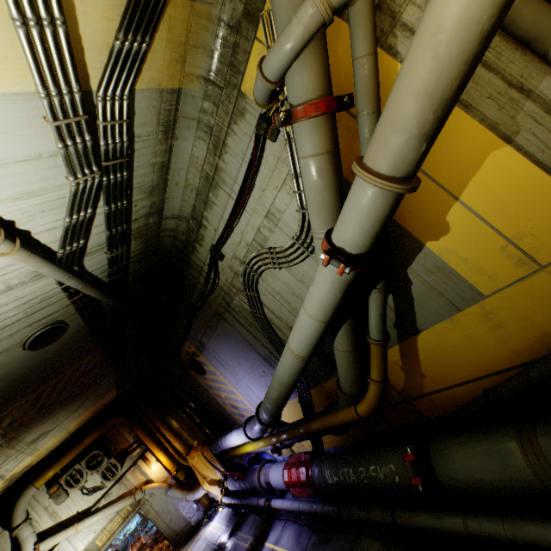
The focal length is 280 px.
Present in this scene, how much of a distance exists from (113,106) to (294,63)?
231 centimetres

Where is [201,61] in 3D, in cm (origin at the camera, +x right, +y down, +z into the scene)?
(-108, -311, 400)

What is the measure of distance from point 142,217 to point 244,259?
222 cm

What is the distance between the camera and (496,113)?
2.71 m

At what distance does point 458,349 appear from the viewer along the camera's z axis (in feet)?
13.6

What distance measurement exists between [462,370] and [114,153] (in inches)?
241

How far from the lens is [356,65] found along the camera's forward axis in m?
2.82

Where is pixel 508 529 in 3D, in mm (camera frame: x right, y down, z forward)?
(2595, 2835, 3070)

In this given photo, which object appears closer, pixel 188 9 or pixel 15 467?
pixel 188 9

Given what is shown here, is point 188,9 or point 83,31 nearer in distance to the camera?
point 83,31

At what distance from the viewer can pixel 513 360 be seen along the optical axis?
377cm

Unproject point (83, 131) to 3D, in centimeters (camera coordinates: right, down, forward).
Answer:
(-237, -177, 339)

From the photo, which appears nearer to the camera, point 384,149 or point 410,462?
point 384,149

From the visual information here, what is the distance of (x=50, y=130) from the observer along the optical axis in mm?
3209

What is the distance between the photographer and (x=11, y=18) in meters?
2.30

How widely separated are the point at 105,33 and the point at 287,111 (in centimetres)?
210

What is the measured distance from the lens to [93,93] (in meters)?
3.28

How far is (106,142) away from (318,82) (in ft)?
9.42

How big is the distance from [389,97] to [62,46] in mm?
3103

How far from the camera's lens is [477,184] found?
3062 mm

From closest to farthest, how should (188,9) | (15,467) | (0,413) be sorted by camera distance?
1. (188,9)
2. (0,413)
3. (15,467)

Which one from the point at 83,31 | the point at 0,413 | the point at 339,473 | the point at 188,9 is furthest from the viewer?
the point at 0,413

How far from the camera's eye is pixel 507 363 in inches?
151
